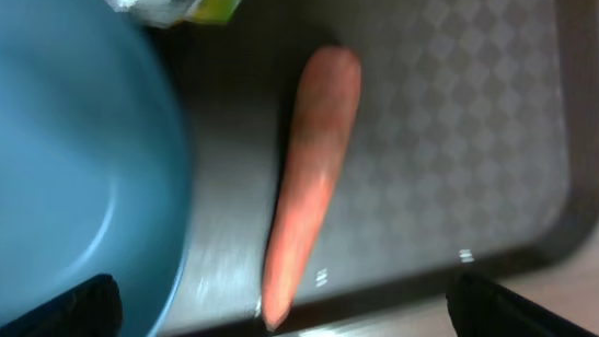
**quick q: pixel (345, 82) under 0.3 meters from the cam? Write 1 for yes and 0 for no.**
1

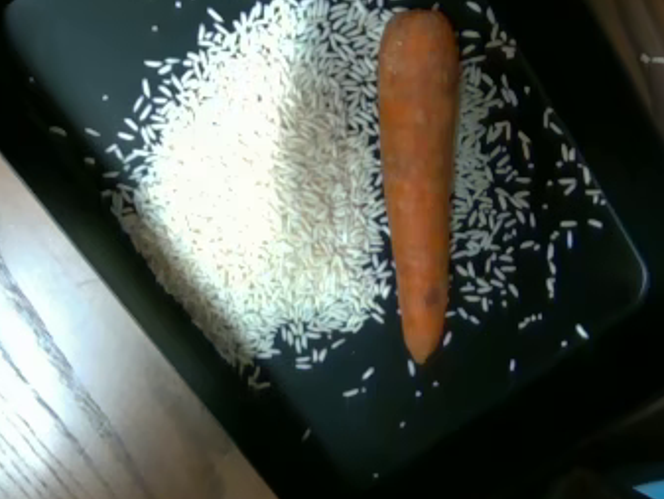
**quick q: pixel (367, 231) under 0.2 meters from the cam? Write 1 for yes and 0 for no.**
0

